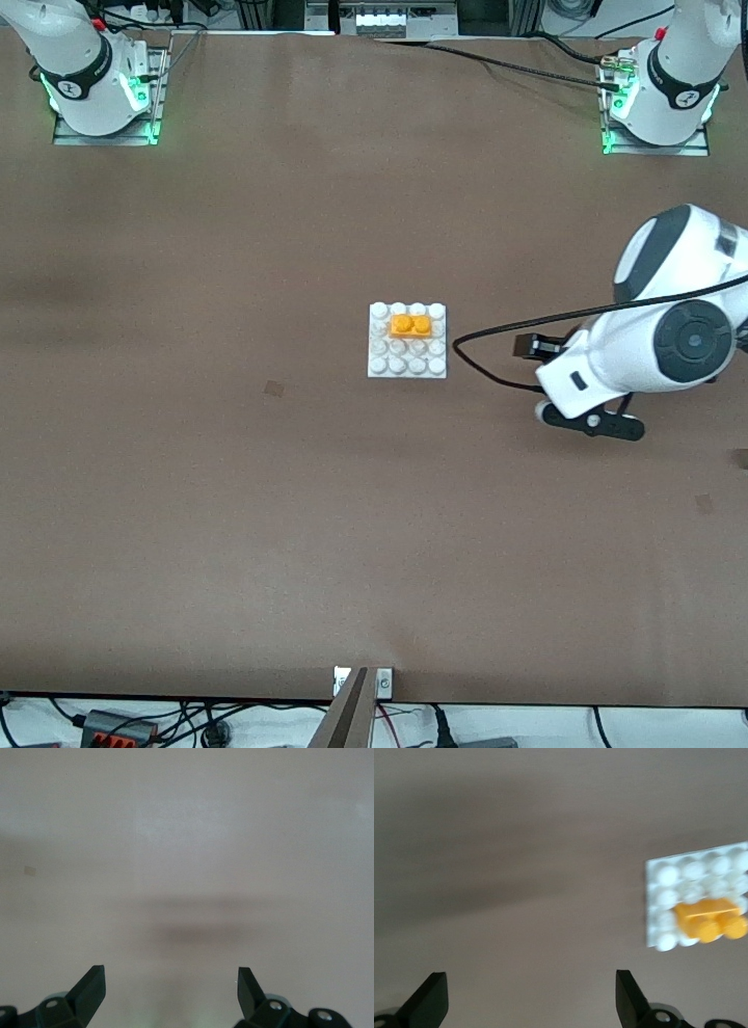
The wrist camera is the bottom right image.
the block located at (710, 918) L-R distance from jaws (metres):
right 0.19
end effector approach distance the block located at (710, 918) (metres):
0.16
